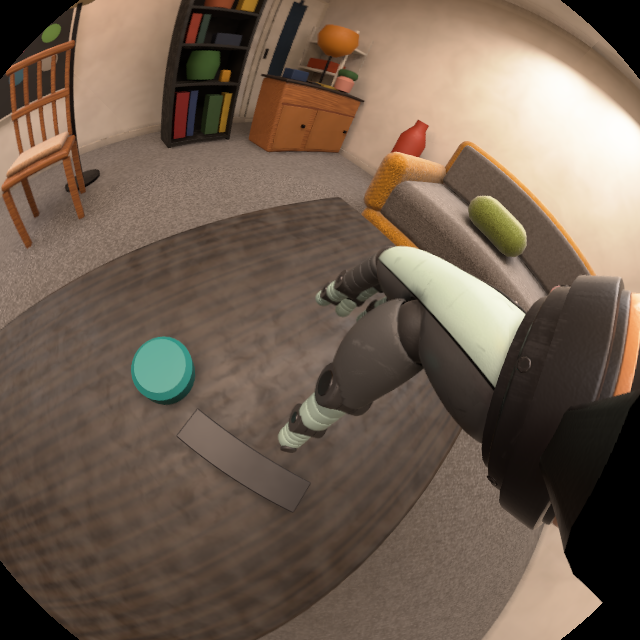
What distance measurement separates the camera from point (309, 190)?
167.6cm

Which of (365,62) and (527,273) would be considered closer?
(527,273)

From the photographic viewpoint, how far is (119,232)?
0.936m

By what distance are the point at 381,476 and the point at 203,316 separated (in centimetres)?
37.9

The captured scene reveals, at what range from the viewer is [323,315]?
17.22 inches

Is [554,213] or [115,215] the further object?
[554,213]

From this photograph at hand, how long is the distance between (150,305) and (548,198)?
8.398 feet

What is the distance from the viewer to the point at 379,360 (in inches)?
3.07

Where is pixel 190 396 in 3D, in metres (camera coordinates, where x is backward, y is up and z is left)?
(-0.290, -0.106, 0.179)

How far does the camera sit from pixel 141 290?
1.114ft

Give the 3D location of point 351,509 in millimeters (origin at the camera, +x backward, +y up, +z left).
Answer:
(-270, -272, -45)

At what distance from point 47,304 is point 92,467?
317 mm

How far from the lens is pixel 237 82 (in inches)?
54.45

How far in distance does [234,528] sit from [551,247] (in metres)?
2.201

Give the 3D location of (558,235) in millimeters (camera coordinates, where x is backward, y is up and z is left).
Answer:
(-1060, 615, -1736)

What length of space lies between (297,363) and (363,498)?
0.236 m

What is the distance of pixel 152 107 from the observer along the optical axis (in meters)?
1.462

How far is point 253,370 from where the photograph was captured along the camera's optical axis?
1.122 feet

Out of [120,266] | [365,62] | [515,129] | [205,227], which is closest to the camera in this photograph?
[120,266]

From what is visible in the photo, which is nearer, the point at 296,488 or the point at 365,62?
the point at 296,488

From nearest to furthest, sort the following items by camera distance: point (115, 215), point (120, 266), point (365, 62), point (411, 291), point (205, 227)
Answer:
point (411, 291) < point (120, 266) < point (205, 227) < point (115, 215) < point (365, 62)

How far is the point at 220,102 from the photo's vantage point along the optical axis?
4.960ft

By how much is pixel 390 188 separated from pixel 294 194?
0.689m
